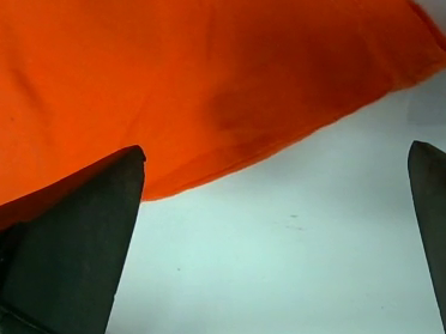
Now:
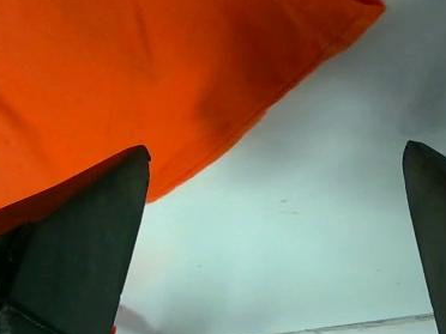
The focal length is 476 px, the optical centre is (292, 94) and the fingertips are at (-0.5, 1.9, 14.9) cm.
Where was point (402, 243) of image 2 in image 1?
[399, 270]
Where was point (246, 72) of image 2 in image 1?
[306, 92]
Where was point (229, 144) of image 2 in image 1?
[263, 156]
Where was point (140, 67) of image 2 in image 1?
[195, 70]
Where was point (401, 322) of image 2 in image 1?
out of view
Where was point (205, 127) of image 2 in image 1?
[240, 136]
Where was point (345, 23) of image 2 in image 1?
[424, 64]
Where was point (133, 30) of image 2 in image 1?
[200, 34]
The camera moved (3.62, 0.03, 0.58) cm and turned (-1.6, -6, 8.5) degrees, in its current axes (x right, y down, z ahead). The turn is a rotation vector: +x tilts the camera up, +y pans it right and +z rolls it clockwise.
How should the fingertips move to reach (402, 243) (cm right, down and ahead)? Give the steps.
Match in image 1: (399, 270)
Lens distortion: small
With the camera's turn undone = (399, 270) rotated by (1.6, 6, -8.5) degrees = (476, 239)
Disparity in x = 476 - 402 = 74 px
Pixels from centre = 476 - 292 = 184 px
Depth = (focal length * move right - pixels from centre * move ahead) / disparity = (476 * 3.62 - 184 * 0.58) / 74 = (1723.12 - 106.72) / 74 = 1616.4 / 74 = 21.8 cm
Right of the camera = (x - centre x) * depth / focal length = (402 - 292) * 21.8 / 476 = 5.0 cm
Down from the camera = (y - centre y) * depth / focal length = (243 - 94) * 21.8 / 476 = 6.8 cm
From the fingertips = (right, down, depth) - fingertips = (5.0, 6.8, 21.8) - (-0.5, 1.9, 14.9) = (5.5, 4.9, 6.9) cm
Between the fingers? no
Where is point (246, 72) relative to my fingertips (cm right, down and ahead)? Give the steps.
Match in image 1: (306, 92)
Lens distortion: small
With the camera's turn undone = (306, 92) rotated by (1.6, 6, -8.5) degrees = (355, 73)
Disparity in x = 355 - 246 = 109 px
Pixels from centre = 355 - 292 = 63 px
Depth = (focal length * move right - pixels from centre * move ahead) / disparity = (476 * 3.62 - 63 * 0.58) / 109 = (1723.12 - 36.54) / 109 = 1686.58 / 109 = 15.5 cm
Right of the camera = (x - centre x) * depth / focal length = (246 - 292) * 15.5 / 476 = -1.5 cm
Down from the camera = (y - centre y) * depth / focal length = (72 - 94) * 15.5 / 476 = -0.7 cm
From the fingertips = (right, down, depth) - fingertips = (-1.5, -0.7, 15.5) - (-0.5, 1.9, 14.9) = (-1.0, -2.6, 0.6) cm
Between the fingers? no
